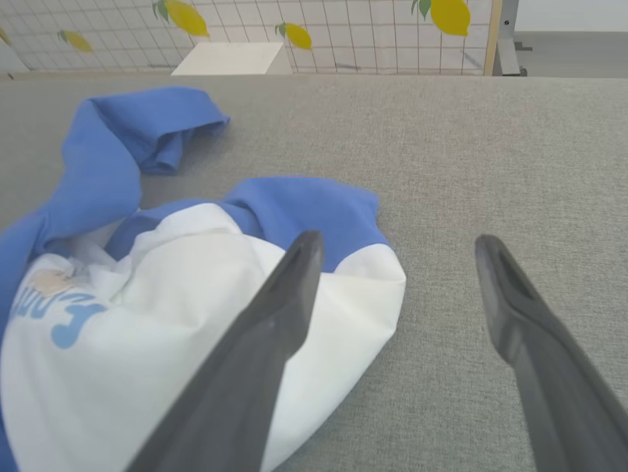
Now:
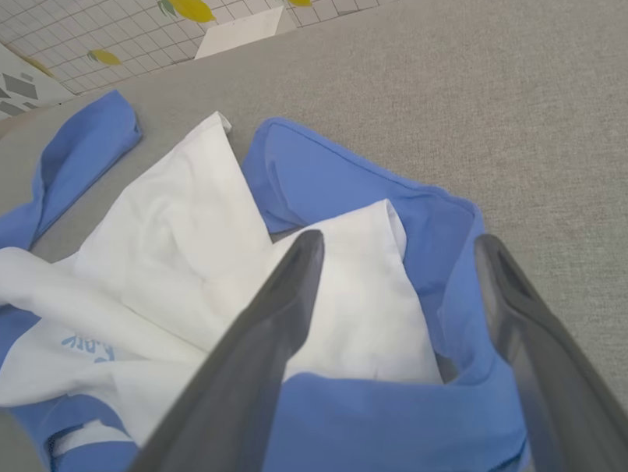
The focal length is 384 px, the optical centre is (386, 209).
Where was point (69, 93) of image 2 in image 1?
[24, 66]
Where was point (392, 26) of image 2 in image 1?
[413, 101]
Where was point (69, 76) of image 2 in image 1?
[29, 49]
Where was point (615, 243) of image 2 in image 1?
out of view
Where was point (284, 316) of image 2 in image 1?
on the gripper
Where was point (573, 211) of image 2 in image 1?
[593, 343]
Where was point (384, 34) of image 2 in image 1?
[404, 106]
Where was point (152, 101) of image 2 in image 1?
hidden
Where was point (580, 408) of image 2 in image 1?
on the gripper
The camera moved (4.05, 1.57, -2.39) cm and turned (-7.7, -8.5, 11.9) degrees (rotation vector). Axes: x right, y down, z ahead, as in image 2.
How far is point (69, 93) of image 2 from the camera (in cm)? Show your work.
In image 1: (24, 66)
Lens distortion: too large to triangulate
Depth: about 108.6 cm
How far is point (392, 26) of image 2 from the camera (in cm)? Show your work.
In image 1: (413, 101)
Lens distortion: small
Corrected for the turn = (413, 101) rotated by (7.7, 8.5, -11.9) degrees = (443, 31)
Disparity in x = 443 - 392 = 51 px
Pixels from centre = 443 - 386 = 57 px
Depth = (focal length * move right - pixels from centre * move ahead) / disparity = (384 * 4.05 - 57 * (-2.39)) / 51 = (1555.2 - (-136.23)) / 51 = 1691.43 / 51 = 33.2 cm
